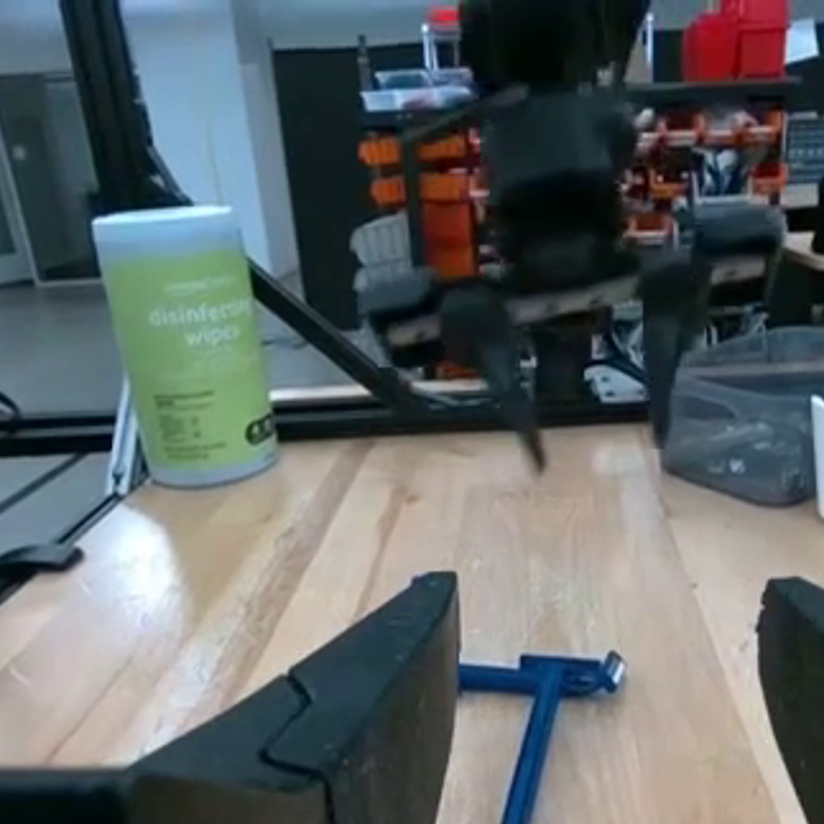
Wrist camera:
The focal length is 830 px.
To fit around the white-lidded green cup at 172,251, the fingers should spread 99 mm.
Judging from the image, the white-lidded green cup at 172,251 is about 206 mm long.
